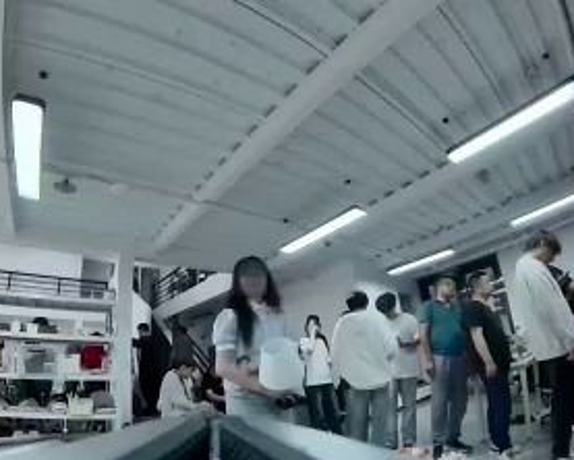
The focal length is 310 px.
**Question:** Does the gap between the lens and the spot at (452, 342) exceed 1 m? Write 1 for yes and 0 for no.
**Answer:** 1

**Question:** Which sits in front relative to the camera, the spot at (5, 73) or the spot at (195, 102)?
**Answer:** the spot at (5, 73)

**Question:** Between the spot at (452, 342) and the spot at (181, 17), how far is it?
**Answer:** about 3.69 m

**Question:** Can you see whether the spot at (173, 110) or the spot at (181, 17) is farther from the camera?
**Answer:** the spot at (173, 110)

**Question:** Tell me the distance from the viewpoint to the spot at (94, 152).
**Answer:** about 2.57 m

